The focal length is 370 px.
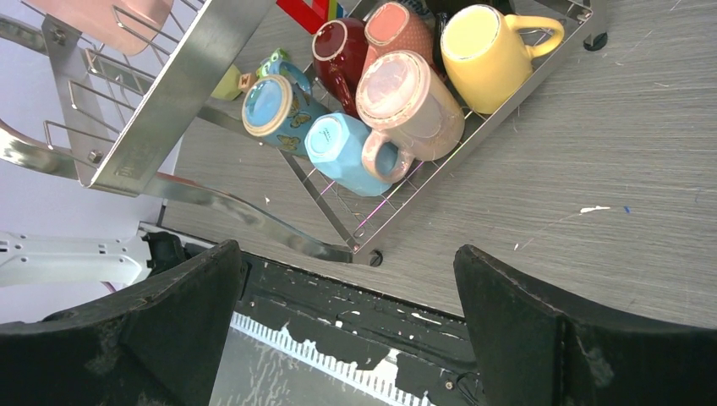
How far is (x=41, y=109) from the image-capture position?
698 mm

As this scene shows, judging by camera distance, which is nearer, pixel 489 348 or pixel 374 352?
pixel 489 348

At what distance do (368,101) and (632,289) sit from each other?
32.7 cm

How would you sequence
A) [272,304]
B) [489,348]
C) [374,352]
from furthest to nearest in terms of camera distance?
[272,304], [374,352], [489,348]

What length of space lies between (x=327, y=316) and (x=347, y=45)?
38.0cm

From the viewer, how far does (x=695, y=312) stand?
0.34 metres

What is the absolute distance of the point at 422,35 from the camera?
1.319 feet

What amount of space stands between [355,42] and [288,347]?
0.46m

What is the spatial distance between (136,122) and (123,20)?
3.94 inches

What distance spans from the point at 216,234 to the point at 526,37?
24.43 inches

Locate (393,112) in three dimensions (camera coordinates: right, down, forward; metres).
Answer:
(0.038, -0.093, 0.355)

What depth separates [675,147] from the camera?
0.37 metres

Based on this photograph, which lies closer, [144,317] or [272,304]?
[144,317]

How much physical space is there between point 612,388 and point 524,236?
15.67 inches

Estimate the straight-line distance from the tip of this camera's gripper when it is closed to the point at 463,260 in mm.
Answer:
46

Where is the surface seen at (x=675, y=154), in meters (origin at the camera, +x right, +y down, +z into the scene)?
(0.325, -0.054, 0.365)

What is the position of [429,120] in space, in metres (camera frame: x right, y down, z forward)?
(0.078, -0.089, 0.375)

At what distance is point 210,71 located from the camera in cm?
21.2

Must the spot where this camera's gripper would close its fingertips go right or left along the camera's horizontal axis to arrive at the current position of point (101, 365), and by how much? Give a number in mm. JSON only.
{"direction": "left", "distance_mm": 45}

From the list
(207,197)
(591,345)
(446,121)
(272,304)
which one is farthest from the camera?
(272,304)

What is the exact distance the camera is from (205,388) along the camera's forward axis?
0.12m

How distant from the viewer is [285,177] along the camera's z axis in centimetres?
65.1

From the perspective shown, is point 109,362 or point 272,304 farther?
point 272,304

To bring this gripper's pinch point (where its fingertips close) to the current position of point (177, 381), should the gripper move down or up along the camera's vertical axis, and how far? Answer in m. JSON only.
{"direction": "down", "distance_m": 0.029}

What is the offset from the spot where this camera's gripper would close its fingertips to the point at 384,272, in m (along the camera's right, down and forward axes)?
(0.045, 0.074, 0.365)

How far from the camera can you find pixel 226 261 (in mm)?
133

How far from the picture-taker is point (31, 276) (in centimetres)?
45.4
